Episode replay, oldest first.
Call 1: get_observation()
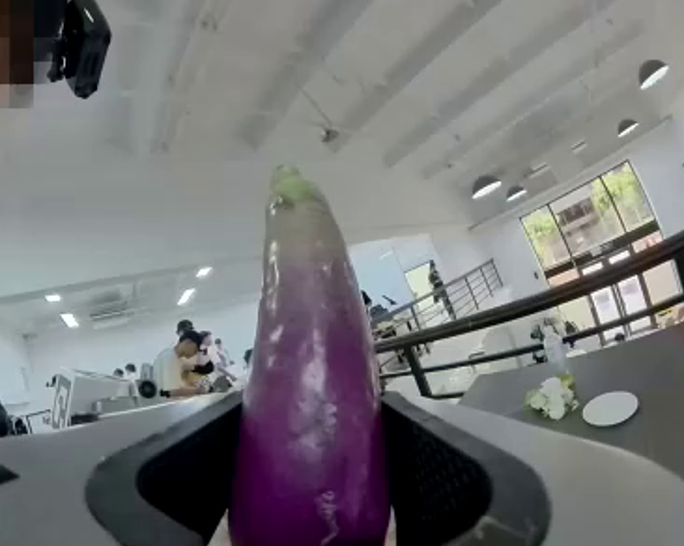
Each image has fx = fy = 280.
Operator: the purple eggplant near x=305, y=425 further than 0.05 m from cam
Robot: yep
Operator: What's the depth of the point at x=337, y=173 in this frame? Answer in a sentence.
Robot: The distance from the camera to the point at x=337, y=173 comes out to 4.29 m.
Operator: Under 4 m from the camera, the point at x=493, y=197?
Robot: nope
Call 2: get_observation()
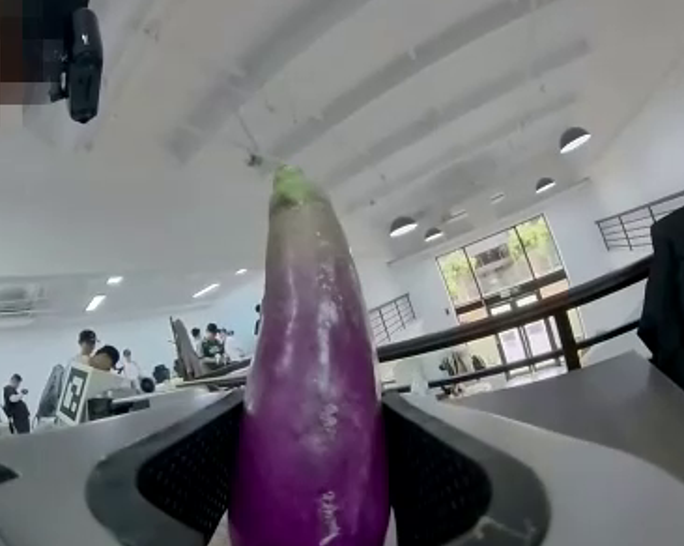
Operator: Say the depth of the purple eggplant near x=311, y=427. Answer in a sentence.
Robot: Measured from the camera, the purple eggplant near x=311, y=427 is 0.08 m away.
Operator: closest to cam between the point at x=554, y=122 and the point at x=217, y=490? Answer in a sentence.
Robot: Out of the point at x=554, y=122 and the point at x=217, y=490, closest to the camera is the point at x=217, y=490.
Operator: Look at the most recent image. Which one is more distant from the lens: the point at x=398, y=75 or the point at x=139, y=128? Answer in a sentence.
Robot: Between the point at x=398, y=75 and the point at x=139, y=128, the one lying at greater depth is the point at x=398, y=75.
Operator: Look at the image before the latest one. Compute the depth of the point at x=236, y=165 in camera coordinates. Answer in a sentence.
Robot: The point at x=236, y=165 lies at roughly 3.09 m from the camera.
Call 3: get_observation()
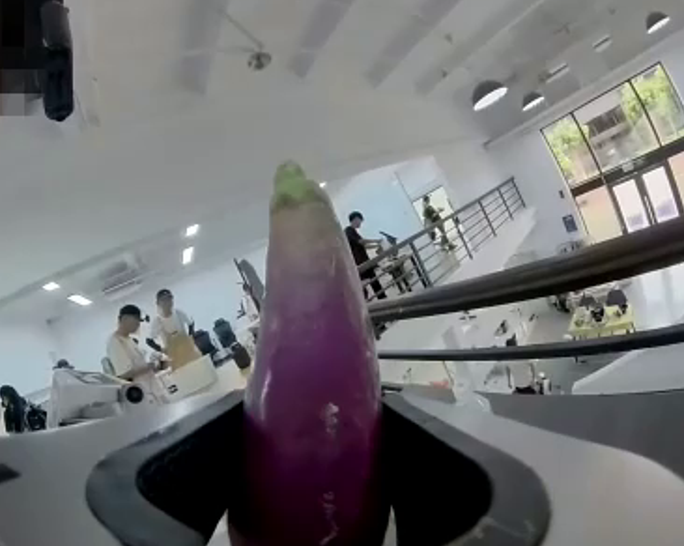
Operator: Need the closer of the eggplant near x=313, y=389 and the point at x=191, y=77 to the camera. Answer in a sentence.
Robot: Measured from the camera, the closer of the eggplant near x=313, y=389 and the point at x=191, y=77 is the eggplant near x=313, y=389.
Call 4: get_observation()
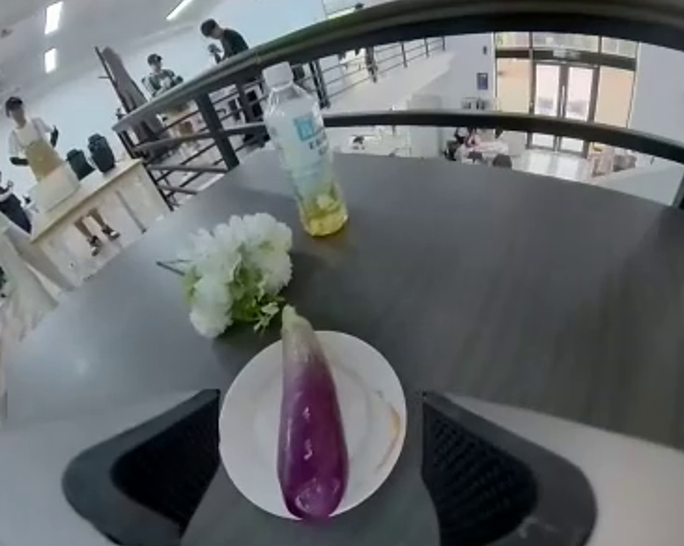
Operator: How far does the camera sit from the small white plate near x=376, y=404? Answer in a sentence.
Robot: From where the picture was taken, the small white plate near x=376, y=404 is about 0.21 m away.
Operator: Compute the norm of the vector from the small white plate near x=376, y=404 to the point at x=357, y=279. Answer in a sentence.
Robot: The 3D distance between the small white plate near x=376, y=404 and the point at x=357, y=279 comes to 0.15 m.
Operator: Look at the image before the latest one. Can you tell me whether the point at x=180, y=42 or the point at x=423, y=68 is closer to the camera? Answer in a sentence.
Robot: Between the point at x=180, y=42 and the point at x=423, y=68, the lens is nearest to the point at x=180, y=42.
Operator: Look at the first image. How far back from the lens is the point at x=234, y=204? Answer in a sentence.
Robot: As far as I can tell, the point at x=234, y=204 is 2.95 m from the camera.
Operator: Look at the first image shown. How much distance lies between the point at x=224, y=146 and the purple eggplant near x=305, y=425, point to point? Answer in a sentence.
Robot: The Euclidean distance from the point at x=224, y=146 to the purple eggplant near x=305, y=425 measures 3.57 m.
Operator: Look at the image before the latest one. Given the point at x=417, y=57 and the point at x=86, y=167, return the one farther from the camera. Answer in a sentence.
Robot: For the point at x=417, y=57 versus the point at x=86, y=167, the deeper object is the point at x=417, y=57.
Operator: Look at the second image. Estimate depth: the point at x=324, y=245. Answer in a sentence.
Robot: The depth of the point at x=324, y=245 is 0.10 m.
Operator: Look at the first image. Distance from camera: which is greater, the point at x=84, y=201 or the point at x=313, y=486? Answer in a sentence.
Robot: Comparing how far the point at x=84, y=201 and the point at x=313, y=486 are from the camera, the farther is the point at x=84, y=201.
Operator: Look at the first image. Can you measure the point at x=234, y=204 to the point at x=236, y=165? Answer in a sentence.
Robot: The vector from the point at x=234, y=204 to the point at x=236, y=165 has a length of 0.55 m.
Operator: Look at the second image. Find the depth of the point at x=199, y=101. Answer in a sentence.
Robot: The distance from the camera to the point at x=199, y=101 is 2.42 m.
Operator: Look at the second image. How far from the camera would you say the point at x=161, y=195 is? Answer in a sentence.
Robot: The distance between the lens and the point at x=161, y=195 is 2.75 m.
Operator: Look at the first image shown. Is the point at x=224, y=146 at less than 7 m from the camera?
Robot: yep
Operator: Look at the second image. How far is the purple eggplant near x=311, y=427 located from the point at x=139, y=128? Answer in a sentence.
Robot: The point at x=139, y=128 lies at a distance from the purple eggplant near x=311, y=427 of about 3.41 m.
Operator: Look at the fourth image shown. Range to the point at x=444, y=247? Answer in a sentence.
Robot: The camera is separated from the point at x=444, y=247 by 0.33 m.
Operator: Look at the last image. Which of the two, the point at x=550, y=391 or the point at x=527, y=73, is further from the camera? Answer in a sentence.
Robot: In terms of distance to the camera, between the point at x=550, y=391 and the point at x=527, y=73 the larger belongs to the point at x=527, y=73.
